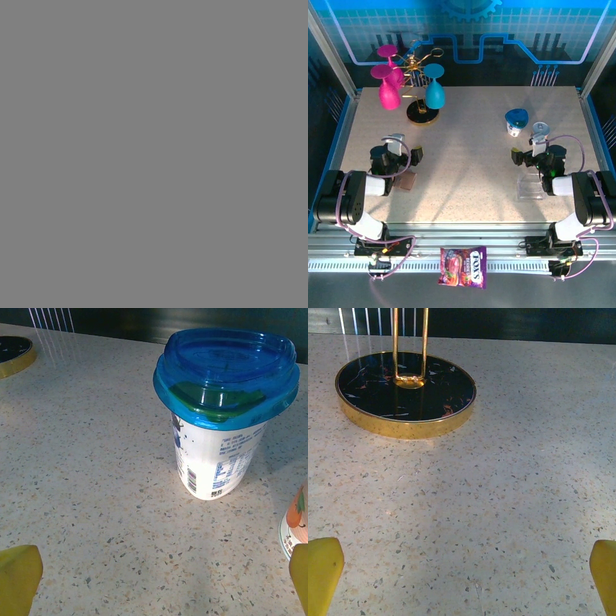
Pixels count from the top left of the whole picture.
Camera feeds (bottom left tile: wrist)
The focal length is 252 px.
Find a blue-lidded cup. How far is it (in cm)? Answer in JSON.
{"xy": [224, 414], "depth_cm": 13.3}
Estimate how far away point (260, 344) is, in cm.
16.8
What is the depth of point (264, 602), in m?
0.157
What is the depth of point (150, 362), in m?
0.415
